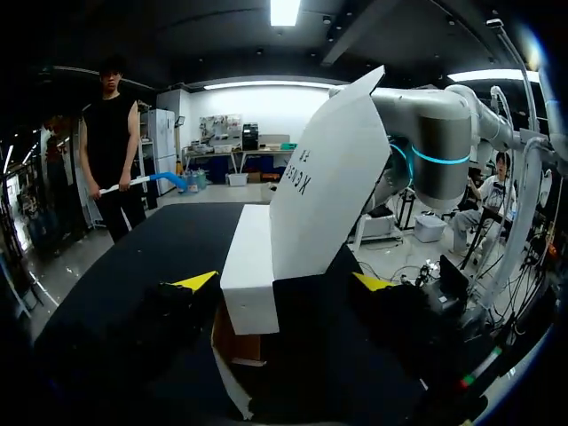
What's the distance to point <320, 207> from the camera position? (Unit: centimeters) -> 10.8 cm
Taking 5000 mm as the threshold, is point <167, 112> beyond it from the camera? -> nope
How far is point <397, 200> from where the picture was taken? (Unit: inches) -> 122.6 in
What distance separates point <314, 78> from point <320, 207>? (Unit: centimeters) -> 497.7 cm
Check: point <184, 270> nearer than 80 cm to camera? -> yep
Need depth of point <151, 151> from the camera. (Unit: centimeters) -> 302.2 cm
